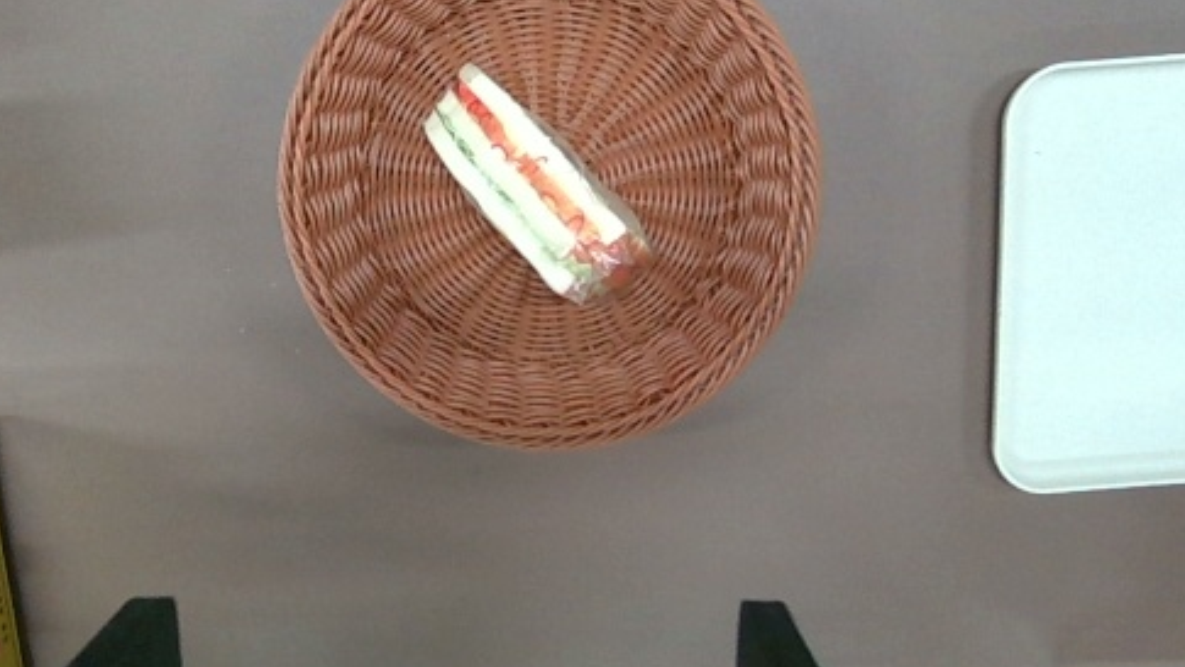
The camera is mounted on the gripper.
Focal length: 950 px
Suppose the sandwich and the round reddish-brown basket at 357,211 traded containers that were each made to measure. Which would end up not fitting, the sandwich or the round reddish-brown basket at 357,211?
The round reddish-brown basket
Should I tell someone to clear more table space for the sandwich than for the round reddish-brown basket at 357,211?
No
